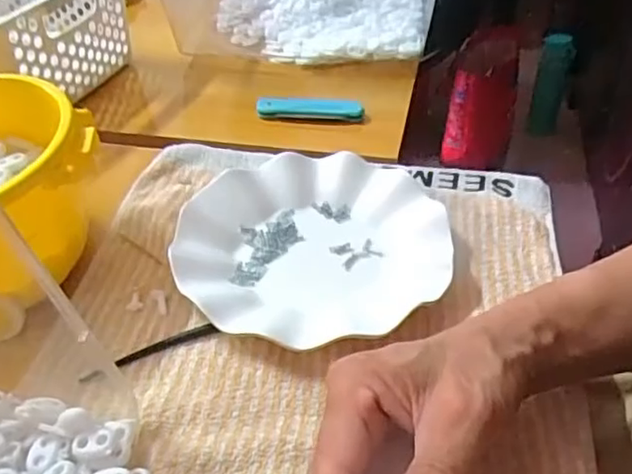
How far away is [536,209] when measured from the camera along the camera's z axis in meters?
0.48

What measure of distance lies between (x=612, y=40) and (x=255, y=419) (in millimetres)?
1313

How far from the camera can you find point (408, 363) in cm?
27.2

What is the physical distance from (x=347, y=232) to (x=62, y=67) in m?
0.32

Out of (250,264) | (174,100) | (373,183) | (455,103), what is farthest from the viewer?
(455,103)

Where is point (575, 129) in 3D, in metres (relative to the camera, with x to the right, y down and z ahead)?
(0.575, -0.239, 1.407)

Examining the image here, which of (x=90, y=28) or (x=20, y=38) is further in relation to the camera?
(x=90, y=28)

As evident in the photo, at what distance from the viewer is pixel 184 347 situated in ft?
1.26

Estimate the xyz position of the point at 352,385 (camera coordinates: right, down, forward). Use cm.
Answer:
(1.5, 6.3, 26.8)

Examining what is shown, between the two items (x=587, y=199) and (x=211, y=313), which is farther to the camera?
(x=587, y=199)

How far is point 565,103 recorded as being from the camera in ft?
4.58

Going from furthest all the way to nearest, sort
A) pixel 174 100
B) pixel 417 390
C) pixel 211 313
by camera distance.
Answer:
pixel 174 100 > pixel 211 313 > pixel 417 390

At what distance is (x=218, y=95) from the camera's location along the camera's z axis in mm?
631

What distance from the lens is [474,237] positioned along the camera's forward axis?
456 millimetres

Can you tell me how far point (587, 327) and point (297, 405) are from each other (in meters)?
0.16

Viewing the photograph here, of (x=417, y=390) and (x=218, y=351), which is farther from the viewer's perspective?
(x=218, y=351)

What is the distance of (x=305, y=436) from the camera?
33.4cm

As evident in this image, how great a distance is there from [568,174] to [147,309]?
48.92 inches

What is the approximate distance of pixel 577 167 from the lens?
142.4 cm

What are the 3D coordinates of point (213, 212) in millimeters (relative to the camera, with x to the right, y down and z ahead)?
(-74, -18, 456)

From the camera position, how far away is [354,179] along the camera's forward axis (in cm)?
48.5

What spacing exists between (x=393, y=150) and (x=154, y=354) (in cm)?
30.1

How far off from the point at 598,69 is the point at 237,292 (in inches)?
48.40
